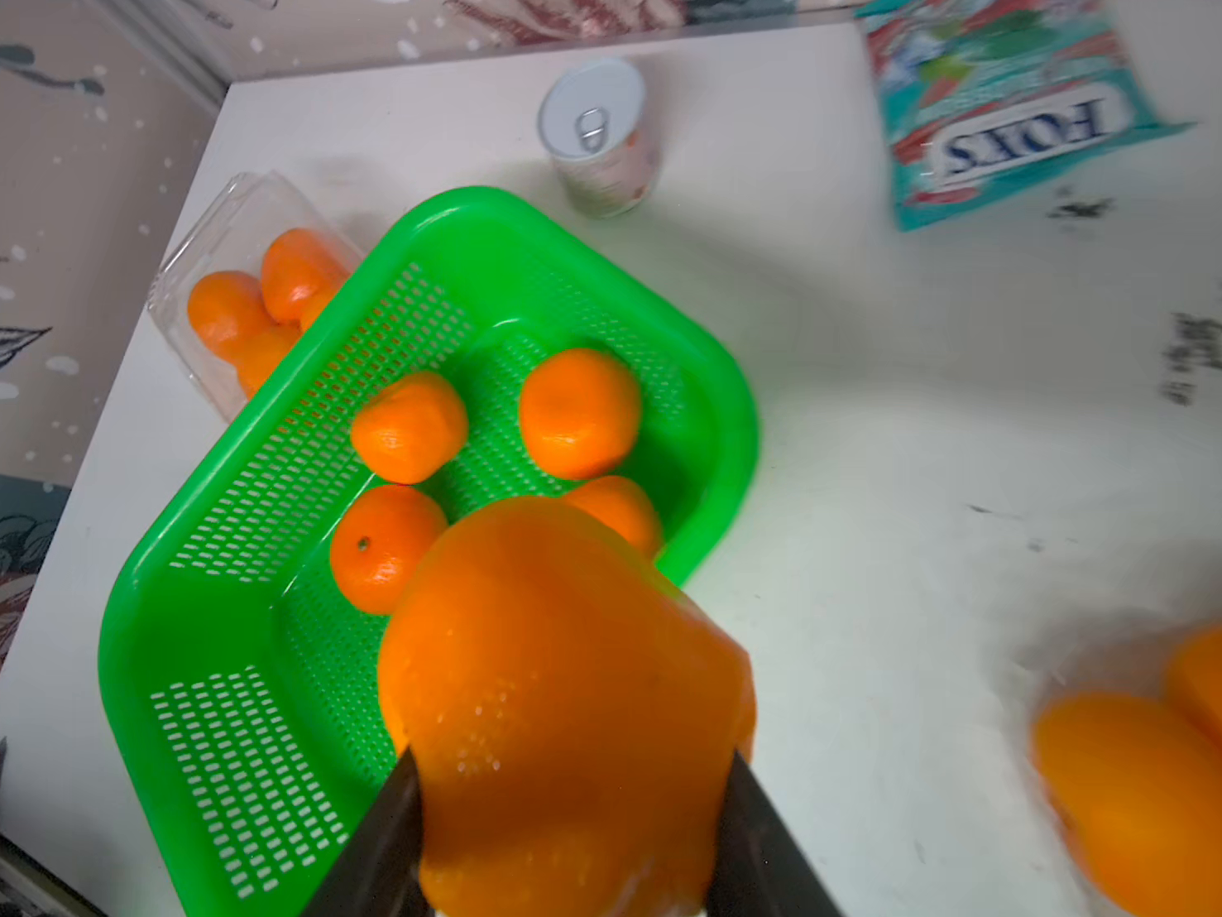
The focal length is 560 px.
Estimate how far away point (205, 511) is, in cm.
35.6
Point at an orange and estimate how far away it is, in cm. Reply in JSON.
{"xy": [567, 694], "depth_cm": 7.6}
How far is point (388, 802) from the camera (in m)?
0.076
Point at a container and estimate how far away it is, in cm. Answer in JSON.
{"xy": [257, 205], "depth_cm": 45.2}
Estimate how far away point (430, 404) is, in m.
0.356
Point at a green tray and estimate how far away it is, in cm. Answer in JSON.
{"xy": [236, 643], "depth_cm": 39.7}
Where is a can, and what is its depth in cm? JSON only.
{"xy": [594, 132], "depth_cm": 36.9}
